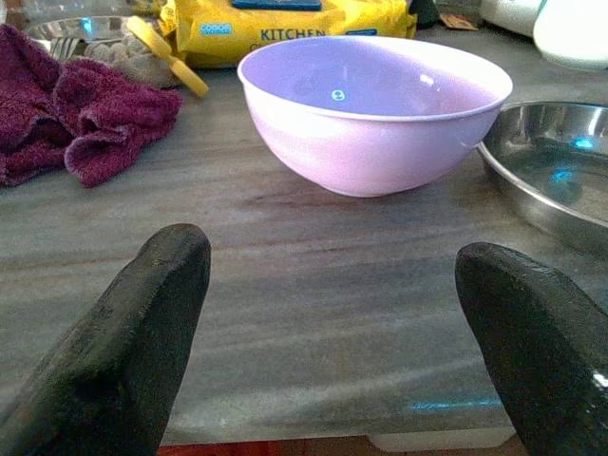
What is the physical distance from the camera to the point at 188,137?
28.1 centimetres

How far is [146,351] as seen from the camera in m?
0.064

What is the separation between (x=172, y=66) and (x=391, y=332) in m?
0.252

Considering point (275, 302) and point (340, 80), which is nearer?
point (275, 302)

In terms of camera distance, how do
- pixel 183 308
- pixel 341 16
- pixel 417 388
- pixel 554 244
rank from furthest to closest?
pixel 341 16 > pixel 554 244 > pixel 417 388 > pixel 183 308

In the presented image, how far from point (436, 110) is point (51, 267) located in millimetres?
227

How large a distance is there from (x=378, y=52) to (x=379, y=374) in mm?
208

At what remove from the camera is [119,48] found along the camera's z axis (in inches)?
13.20

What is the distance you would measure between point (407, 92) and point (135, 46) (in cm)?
24.0

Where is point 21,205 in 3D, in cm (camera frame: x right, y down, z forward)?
(-16.0, -1.3, 21.5)

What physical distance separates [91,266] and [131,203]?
0.163ft

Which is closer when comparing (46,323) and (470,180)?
(46,323)

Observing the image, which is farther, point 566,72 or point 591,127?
point 566,72

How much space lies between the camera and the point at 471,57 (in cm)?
22.9

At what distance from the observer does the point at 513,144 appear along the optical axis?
0.242m

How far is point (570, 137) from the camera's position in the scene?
0.252 m

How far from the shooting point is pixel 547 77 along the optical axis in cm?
40.4

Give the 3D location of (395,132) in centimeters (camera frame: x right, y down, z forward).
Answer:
(3.6, -4.0, 15.9)

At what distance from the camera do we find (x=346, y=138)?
6.45 inches

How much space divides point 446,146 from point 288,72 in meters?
0.114

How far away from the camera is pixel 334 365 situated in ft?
0.464

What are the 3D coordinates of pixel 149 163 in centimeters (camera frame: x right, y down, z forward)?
(-10.3, -4.3, 25.1)

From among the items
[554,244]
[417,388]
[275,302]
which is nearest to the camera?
[417,388]
